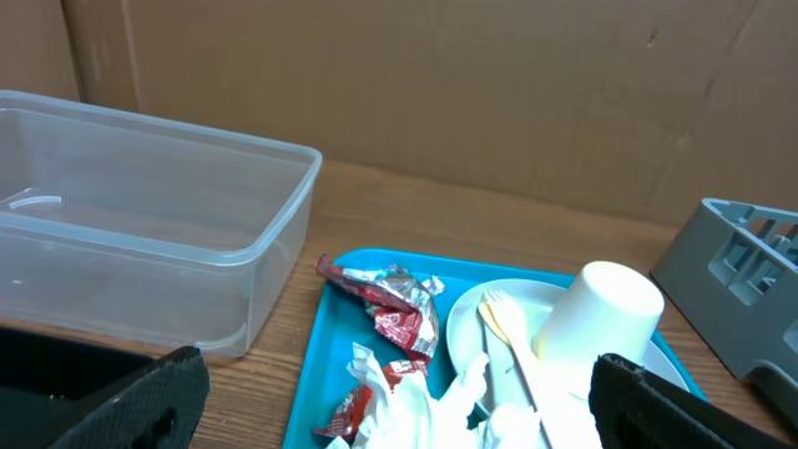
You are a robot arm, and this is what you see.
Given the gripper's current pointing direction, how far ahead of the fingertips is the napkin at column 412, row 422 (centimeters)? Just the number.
7.0
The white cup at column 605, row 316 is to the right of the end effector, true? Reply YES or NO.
YES
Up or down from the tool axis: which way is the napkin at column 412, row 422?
down
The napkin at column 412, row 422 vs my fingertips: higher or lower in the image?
lower
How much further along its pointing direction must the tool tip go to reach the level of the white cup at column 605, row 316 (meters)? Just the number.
0.149
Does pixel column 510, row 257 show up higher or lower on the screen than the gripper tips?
higher
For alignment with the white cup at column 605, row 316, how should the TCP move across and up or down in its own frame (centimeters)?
14.0 right / 10.4 down
